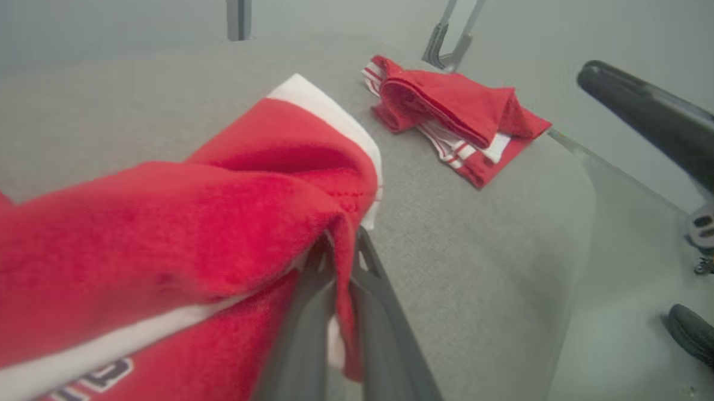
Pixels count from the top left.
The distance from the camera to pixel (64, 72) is 25.0 centimeters.
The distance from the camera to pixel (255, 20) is 69.0 centimeters.
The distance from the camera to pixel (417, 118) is 29.3 centimeters.
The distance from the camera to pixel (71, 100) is 22.4 centimeters.
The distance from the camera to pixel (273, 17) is 72.0 centimeters.
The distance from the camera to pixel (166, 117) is 24.2 centimeters.
